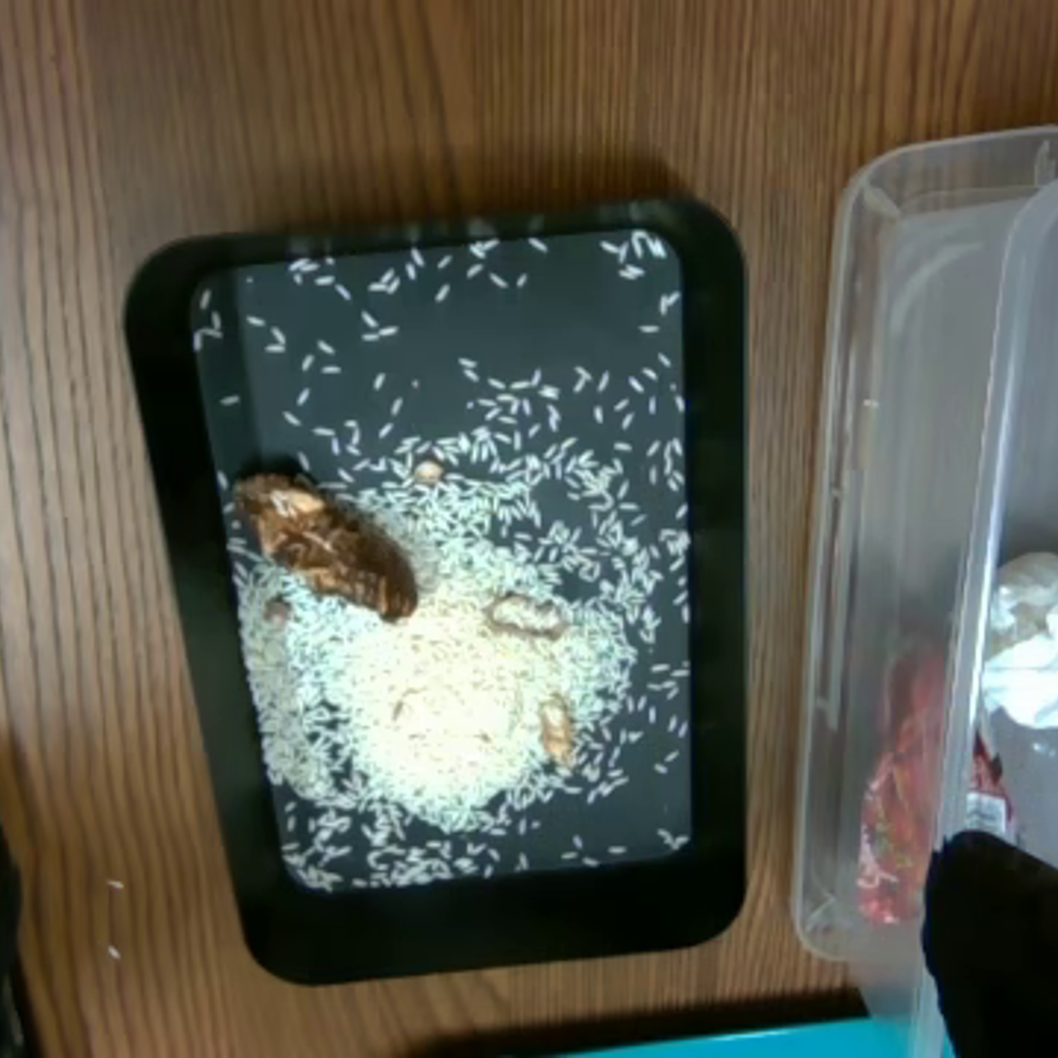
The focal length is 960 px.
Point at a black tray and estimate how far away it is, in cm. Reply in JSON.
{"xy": [653, 900], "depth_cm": 39.5}
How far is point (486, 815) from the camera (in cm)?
38.1
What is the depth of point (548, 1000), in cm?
41.3
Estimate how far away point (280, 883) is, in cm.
38.6
